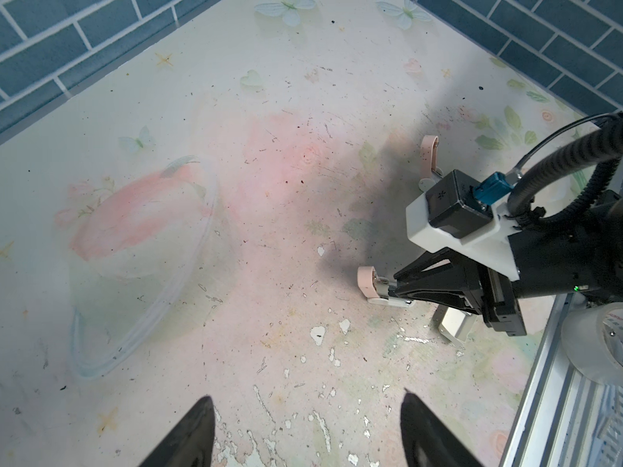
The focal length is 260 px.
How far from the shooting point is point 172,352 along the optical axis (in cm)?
27.6

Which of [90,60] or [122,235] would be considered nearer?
[122,235]

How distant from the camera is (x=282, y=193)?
1.211ft

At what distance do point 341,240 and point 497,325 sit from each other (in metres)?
0.195

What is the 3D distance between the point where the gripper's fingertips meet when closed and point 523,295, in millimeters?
208

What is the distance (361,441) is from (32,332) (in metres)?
0.369

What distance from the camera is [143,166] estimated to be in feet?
1.147

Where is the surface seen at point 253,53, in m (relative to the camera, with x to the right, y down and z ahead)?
(-0.098, -0.276, 0.456)

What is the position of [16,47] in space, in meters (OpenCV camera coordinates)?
(-0.358, -0.211, 0.329)

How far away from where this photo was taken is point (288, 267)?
332mm

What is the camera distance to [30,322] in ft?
0.867

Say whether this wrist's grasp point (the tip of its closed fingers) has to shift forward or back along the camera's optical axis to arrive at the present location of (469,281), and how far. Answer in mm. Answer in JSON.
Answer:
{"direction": "forward", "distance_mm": 121}

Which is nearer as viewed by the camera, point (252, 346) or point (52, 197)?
point (252, 346)

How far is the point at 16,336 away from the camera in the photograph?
0.843ft

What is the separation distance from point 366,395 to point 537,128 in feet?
1.823

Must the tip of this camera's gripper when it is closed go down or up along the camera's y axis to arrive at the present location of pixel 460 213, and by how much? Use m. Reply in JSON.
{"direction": "up", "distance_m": 0.069}

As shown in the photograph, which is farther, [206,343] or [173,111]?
[173,111]

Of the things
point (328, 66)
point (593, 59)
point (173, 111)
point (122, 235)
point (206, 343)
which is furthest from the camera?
point (593, 59)

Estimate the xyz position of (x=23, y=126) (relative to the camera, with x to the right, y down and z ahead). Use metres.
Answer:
(-0.381, -0.132, 0.349)

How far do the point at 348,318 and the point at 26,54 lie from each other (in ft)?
1.672

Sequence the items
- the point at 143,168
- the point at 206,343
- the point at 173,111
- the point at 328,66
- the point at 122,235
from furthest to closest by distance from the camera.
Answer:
the point at 328,66 → the point at 173,111 → the point at 143,168 → the point at 122,235 → the point at 206,343

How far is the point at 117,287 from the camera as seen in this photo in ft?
0.953

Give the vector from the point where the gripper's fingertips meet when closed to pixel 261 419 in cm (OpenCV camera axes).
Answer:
(-5.1, 12.9, 17.7)

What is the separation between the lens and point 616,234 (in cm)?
16.4

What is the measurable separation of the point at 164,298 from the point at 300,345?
165mm

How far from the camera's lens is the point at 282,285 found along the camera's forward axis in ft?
1.058

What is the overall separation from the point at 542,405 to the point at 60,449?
0.545 meters
